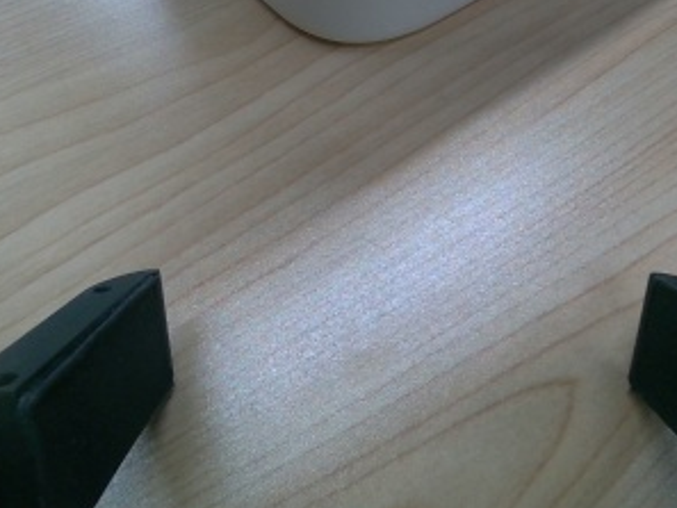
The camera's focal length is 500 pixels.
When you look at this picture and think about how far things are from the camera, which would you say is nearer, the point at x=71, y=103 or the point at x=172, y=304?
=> point at x=172, y=304
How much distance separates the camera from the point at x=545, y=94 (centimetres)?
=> 13.1
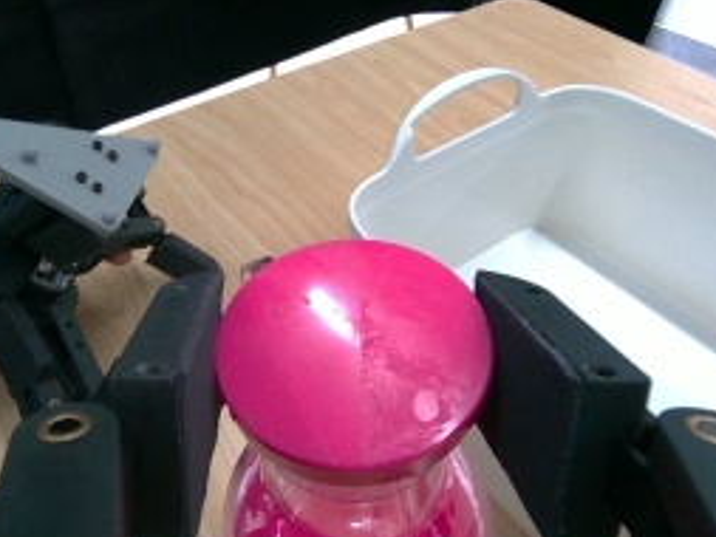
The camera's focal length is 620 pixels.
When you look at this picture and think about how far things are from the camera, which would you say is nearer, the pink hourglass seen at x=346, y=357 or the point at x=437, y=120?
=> pink hourglass seen at x=346, y=357
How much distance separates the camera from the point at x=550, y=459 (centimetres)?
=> 7.7
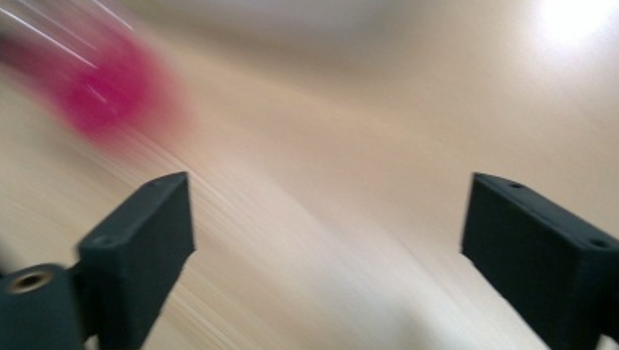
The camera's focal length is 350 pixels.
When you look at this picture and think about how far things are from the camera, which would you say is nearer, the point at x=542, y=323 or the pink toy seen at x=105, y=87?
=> point at x=542, y=323
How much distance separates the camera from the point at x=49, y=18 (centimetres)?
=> 25.2
